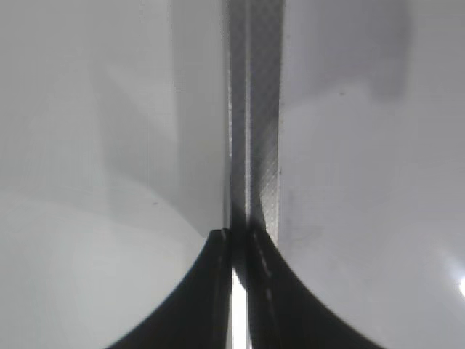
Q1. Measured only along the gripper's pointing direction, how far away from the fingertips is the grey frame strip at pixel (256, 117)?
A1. 2.3 cm or so.

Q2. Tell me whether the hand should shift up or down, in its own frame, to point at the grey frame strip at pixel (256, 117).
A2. It's up.

